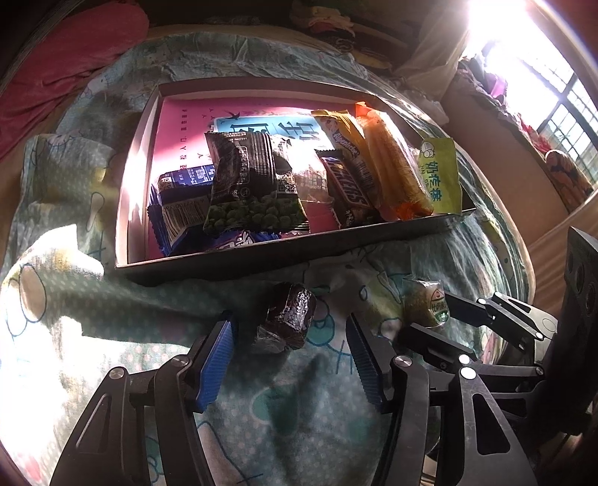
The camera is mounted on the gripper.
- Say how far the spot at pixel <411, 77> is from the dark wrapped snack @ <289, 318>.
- Approximately 187.1 cm.
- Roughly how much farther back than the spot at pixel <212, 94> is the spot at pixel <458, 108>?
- Approximately 90.1 cm.
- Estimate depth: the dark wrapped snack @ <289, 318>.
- Approximately 10.5 cm.
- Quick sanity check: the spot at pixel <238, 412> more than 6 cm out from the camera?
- Yes.
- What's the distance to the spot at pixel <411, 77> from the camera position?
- Approximately 112.7 cm.
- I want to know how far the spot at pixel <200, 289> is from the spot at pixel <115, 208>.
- Approximately 9.0 cm.
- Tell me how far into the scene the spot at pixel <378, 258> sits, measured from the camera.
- Approximately 16.1 cm.
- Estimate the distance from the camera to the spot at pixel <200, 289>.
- Approximately 10.8 cm.
